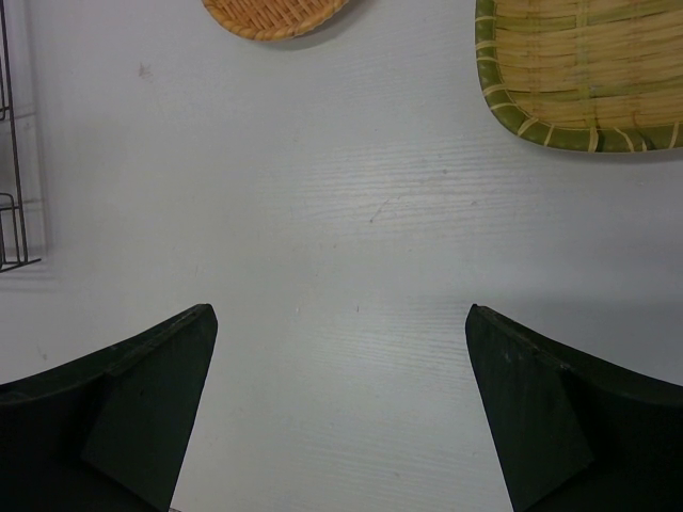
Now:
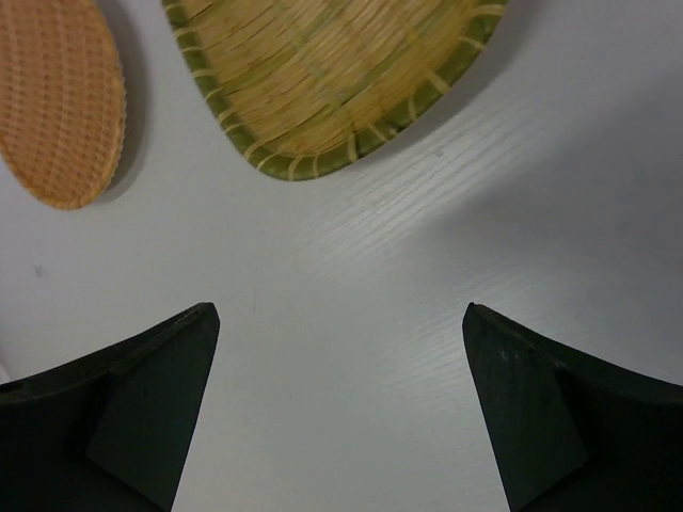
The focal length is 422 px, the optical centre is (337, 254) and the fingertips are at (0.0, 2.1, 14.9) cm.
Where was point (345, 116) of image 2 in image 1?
[590, 109]
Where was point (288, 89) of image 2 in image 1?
[547, 55]
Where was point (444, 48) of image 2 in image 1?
out of view
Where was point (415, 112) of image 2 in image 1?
[675, 141]
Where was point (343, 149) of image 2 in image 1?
[584, 136]
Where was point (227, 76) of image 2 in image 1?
[505, 11]
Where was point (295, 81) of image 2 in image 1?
[557, 52]
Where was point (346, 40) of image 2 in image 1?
[627, 44]
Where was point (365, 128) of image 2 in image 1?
[610, 129]
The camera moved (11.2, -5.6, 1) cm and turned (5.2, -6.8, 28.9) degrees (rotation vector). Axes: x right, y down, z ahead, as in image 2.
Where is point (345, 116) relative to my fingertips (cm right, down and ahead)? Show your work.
In image 1: (590, 109)
Lens distortion: small
Without the rotation = (590, 109) rotated by (-5.2, 6.8, -28.9) degrees = (550, 23)
Disparity in x = 550 - 345 = 205 px
Pixels from centre = 550 - 337 = 213 px
Depth = (focal length × move right - pixels from centre × move ahead) / disparity = (422 × 11.2 - 213 × 1) / 205 = (4726.4 - 213) / 205 = 4513.4 / 205 = 22.0 cm
Right of the camera = (x - centre x) × depth / focal length = (345 - 337) × 22.0 / 422 = 0.4 cm
Down from the camera = (y - centre y) × depth / focal length = (116 - 254) × 22.0 / 422 = -7.2 cm
From the fingertips = (right, down, depth) - fingertips = (0.4, -7.2, 22.0) - (0.0, 2.1, 14.9) = (0.4, -9.3, 7.1) cm
If I closed now, would that point be between the fingertips? no
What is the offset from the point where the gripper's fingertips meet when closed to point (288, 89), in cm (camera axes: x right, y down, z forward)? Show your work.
In image 1: (547, 55)
Lens distortion: small
Without the rotation = (547, 55) rotated by (-5.2, 6.8, -28.9) degrees = (482, 2)
Disparity in x = 482 - 288 = 194 px
Pixels from centre = 482 - 337 = 145 px
Depth = (focal length × move right - pixels from centre × move ahead) / disparity = (422 × 11.2 - 145 × 1) / 194 = (4726.4 - 145) / 194 = 4581.4 / 194 = 23.6 cm
Right of the camera = (x - centre x) × depth / focal length = (288 - 337) × 23.6 / 422 = -2.7 cm
Down from the camera = (y - centre y) × depth / focal length = (89 - 254) × 23.6 / 422 = -9.2 cm
From the fingertips = (right, down, depth) - fingertips = (-2.7, -9.2, 23.6) - (0.0, 2.1, 14.9) = (-2.7, -11.3, 8.7) cm
If I closed now, would that point be between the fingertips? no
